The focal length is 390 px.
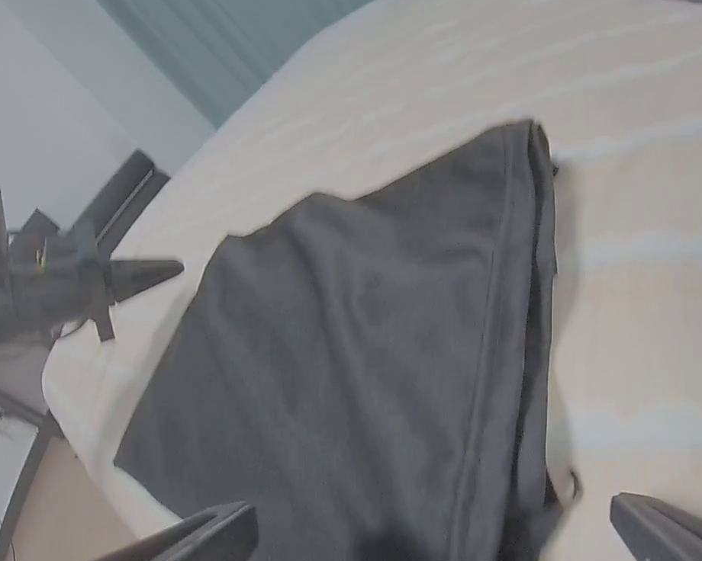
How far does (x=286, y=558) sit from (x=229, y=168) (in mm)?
622

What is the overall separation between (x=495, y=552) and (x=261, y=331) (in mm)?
181

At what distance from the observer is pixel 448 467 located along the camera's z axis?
122 millimetres

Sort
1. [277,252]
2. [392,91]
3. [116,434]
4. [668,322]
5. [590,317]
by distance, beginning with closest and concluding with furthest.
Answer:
[668,322] → [590,317] → [277,252] → [116,434] → [392,91]

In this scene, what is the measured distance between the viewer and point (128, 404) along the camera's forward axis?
1.140 feet

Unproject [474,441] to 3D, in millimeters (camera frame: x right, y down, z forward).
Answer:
(40, 54, 121)

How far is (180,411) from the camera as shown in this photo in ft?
0.826

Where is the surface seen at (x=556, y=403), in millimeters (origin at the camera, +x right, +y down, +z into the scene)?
(71, 43, 121)

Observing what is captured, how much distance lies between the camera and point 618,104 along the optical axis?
19.2 cm

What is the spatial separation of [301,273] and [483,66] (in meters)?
0.255

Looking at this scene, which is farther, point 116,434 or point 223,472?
point 116,434

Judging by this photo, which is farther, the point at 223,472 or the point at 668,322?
the point at 223,472

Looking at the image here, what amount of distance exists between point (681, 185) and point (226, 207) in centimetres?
49.2

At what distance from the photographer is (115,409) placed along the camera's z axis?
0.362 m

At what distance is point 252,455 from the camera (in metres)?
0.185

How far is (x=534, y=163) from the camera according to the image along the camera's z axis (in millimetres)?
174

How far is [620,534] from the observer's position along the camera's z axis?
73 millimetres

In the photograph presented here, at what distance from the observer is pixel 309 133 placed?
1.626ft

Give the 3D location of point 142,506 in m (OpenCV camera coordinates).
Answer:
(-0.151, 0.151, 0.239)

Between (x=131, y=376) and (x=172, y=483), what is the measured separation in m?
0.205

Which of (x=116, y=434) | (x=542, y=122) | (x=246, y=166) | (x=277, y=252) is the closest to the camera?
(x=542, y=122)

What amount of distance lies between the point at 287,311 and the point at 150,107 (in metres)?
2.586

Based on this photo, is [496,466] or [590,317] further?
[590,317]
